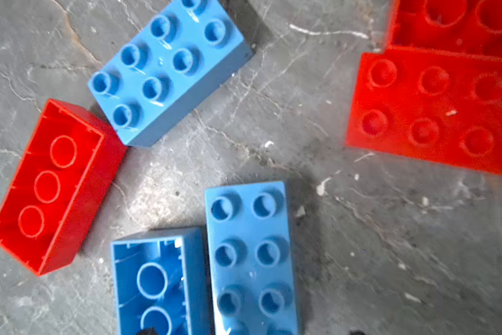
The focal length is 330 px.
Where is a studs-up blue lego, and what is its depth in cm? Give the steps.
Position in the image: (249, 252)
Edge pixels: (212, 280), (294, 273)
Size in the image = sqrt((294 - 212)^2 + (280 - 273)^2) = 82 px
Physical size ≈ 3.1 cm
Distance = focal length * physical size / size in the image = 330 * 3.1 / 82 = 12.5 cm
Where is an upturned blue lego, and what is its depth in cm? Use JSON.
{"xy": [169, 271], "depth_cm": 12.9}
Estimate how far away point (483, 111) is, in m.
0.107
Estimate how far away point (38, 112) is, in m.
0.167
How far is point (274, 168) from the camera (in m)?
0.141
